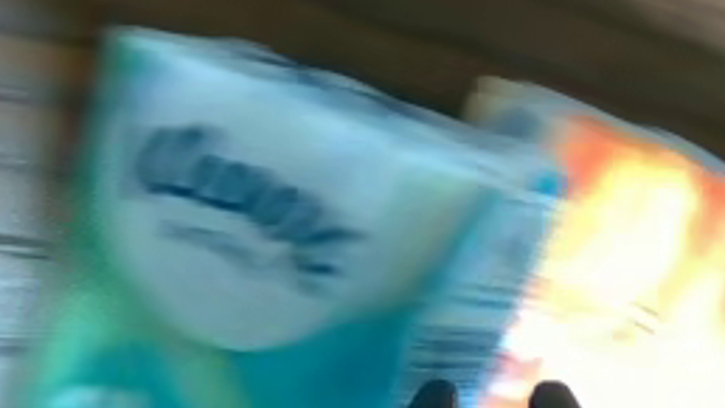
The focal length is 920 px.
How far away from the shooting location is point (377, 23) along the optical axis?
132mm

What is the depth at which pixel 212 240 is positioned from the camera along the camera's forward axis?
104mm

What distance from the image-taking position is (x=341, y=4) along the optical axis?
5.14 inches

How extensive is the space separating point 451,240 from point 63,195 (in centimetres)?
5.9

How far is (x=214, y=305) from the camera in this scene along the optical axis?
0.10 m

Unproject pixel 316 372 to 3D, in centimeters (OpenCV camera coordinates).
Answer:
(-0.5, 1.8, 10.2)

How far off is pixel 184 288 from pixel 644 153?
5.8 cm

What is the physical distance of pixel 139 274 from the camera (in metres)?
0.11

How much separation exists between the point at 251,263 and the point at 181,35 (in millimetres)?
41

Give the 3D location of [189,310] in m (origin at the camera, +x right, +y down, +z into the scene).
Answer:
(-0.018, 0.011, 0.105)

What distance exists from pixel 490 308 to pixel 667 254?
0.03 meters

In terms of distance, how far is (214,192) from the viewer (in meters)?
0.10

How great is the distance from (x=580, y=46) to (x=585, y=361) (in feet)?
0.16

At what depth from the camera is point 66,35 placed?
0.13 metres

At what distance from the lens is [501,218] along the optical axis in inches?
4.02

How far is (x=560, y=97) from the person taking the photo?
0.14 metres

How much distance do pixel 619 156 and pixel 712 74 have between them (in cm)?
4.3

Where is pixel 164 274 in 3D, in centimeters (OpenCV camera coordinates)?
(-2.1, 0.7, 10.6)
